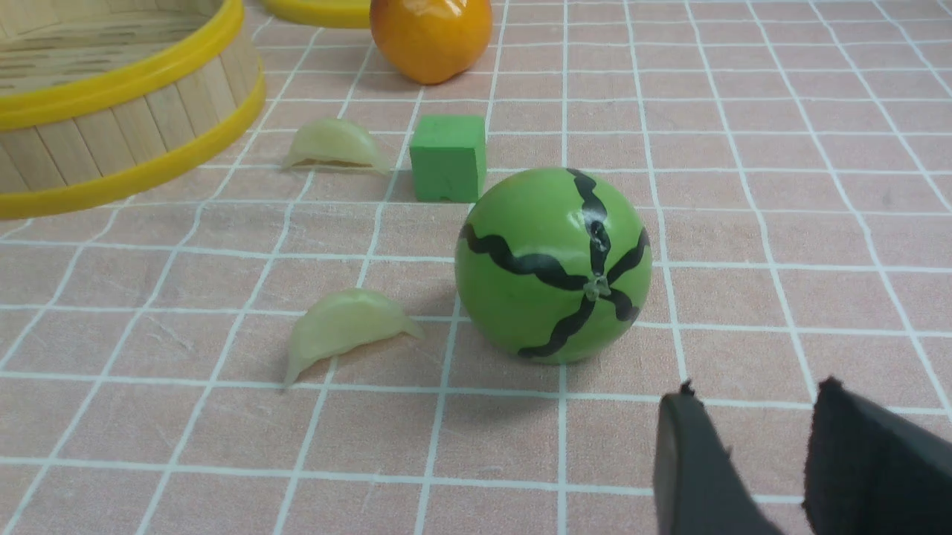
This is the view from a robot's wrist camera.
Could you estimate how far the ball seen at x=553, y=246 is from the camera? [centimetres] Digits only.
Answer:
23
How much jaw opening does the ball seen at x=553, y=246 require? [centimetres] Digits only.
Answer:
7
